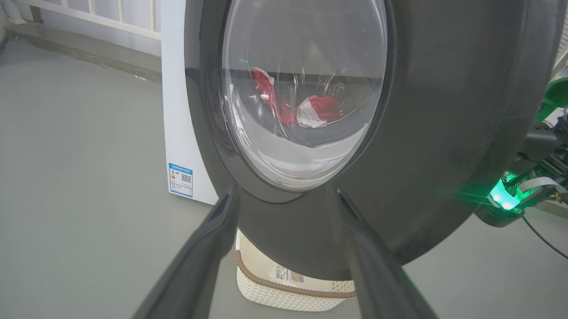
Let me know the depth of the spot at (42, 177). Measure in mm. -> Looks like 593 millimeters.
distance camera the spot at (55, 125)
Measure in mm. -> Depth: 780 millimeters.
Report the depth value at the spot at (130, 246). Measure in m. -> I'd estimate 0.511 meters.
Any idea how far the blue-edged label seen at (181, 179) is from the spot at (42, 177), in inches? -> My estimate is 16.4 inches.
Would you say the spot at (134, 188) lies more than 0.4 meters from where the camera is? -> yes
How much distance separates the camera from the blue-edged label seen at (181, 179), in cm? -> Its depth is about 60.4 centimeters.
